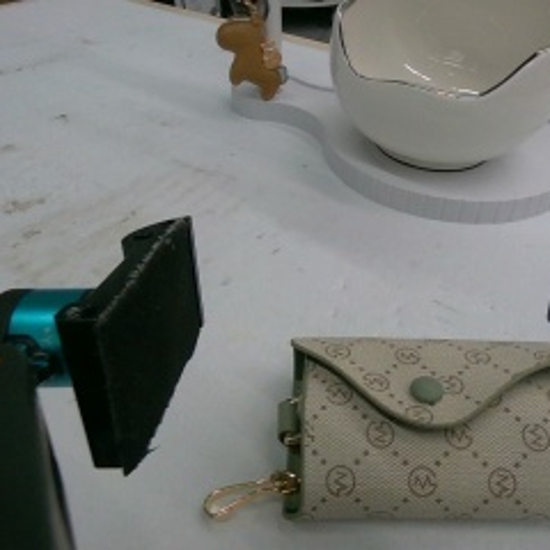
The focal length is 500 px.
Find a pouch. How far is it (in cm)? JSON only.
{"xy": [438, 429], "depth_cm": 15.2}
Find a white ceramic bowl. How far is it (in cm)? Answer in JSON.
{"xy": [452, 67], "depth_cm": 33.2}
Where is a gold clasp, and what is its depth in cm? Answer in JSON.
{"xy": [280, 484], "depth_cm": 15.6}
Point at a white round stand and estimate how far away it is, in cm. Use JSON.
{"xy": [503, 191], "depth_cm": 28.6}
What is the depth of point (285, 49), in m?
0.495
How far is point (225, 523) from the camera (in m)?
0.154
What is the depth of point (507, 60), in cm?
31.7
